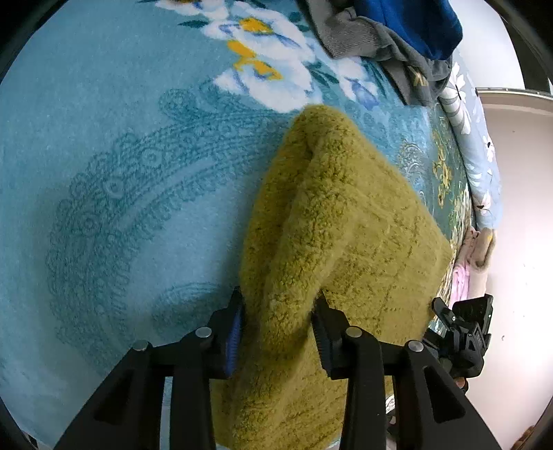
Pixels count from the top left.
(1) Find the distance between the fuzzy olive-yellow knitted sweater located at [332, 242] and the spot at pixel [271, 160]. (Unit: cm)
Solution: 5.3
(2) Find the distance between the spot at pixel [243, 117] and the spot at pixel [334, 312]. (Unit: cm)
Solution: 10.5
(3) Find the distance between the spot at pixel [100, 269] and the spot at pixel [112, 355]. (Unit: cm)
Solution: 5.0
(4) Find the distance between the spot at pixel [333, 322] and the spot at pixel [353, 89]. (Unit: cm)
Solution: 17.0
(5) Camera distance of the fuzzy olive-yellow knitted sweater located at [332, 242]? (Unit: cm)
Solution: 9.5
(6) From this vantage point, how far off is the spot at pixel [243, 117]? (Unit: cm)
Solution: 9.6
(7) What's the distance from my viewpoint to the spot at pixel [353, 89]? (Unit: cm)
Solution: 13.5
